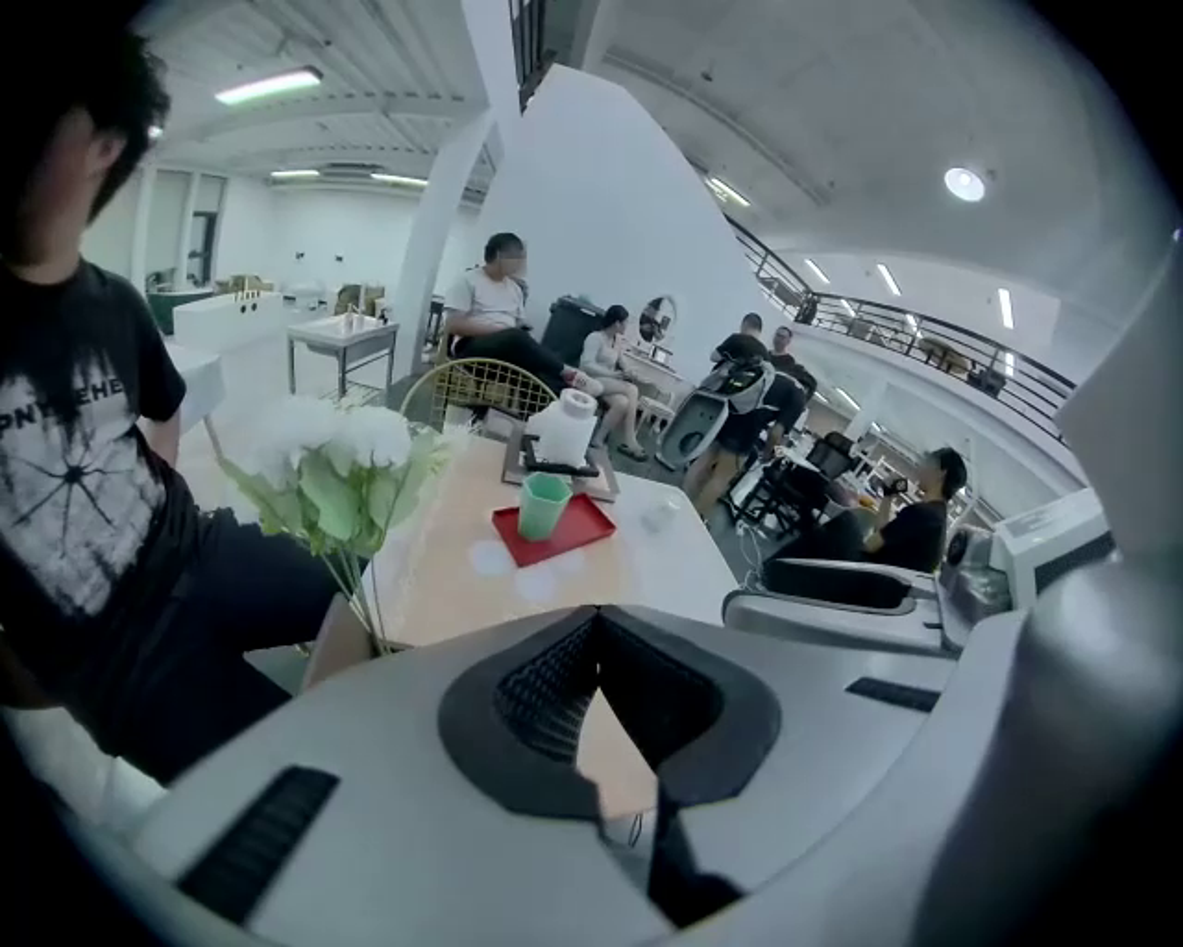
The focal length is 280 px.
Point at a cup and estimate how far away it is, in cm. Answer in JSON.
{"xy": [546, 507], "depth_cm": 38.4}
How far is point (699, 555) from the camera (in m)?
0.546
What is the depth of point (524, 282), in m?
2.323
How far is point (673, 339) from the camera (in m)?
3.216
